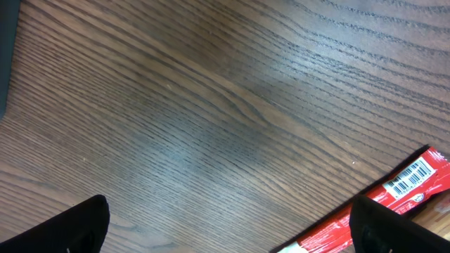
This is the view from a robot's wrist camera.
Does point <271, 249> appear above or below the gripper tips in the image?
Point <271, 249> appears below the gripper tips in the image.
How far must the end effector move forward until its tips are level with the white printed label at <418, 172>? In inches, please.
2.4 in from the fingertips.
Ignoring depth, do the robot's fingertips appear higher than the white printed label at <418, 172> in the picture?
No.
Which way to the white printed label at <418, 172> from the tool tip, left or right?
Easy: right.
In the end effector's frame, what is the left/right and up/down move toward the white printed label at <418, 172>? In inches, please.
It's 5.5 in right and 1.2 in down in the gripper's frame.
